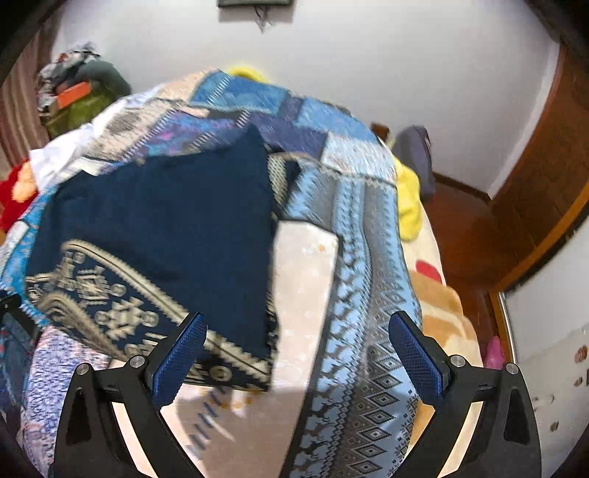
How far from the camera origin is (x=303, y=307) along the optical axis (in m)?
0.18

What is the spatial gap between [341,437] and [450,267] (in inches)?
48.33

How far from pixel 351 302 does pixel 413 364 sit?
0.348ft

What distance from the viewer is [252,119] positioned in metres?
0.46

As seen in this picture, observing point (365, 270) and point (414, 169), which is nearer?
point (365, 270)

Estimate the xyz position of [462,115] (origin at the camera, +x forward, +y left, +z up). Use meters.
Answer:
(1.050, -1.165, 0.932)

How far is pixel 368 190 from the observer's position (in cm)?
30.5

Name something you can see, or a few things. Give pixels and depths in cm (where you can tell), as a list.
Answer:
- wooden door (545, 176)
- bedspread (353, 294): 18.8 cm

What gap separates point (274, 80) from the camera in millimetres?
1078

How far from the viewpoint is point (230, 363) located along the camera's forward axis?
136mm

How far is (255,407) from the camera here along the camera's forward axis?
0.13 meters

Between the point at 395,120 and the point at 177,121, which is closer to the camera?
the point at 177,121

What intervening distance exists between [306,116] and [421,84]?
1142mm

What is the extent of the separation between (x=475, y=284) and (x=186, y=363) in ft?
4.63

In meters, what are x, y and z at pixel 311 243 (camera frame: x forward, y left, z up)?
(0.213, -0.015, 0.004)

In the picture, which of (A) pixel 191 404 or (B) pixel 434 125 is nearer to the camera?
(A) pixel 191 404

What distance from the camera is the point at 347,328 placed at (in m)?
0.17

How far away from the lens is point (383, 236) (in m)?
0.26
